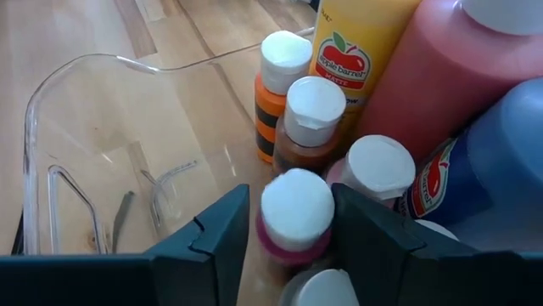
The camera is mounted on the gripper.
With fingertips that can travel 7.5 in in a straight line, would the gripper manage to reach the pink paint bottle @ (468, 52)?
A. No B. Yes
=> B
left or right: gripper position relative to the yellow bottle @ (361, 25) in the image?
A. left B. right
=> A
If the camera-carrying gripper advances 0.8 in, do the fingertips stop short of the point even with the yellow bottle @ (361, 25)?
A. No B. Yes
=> B
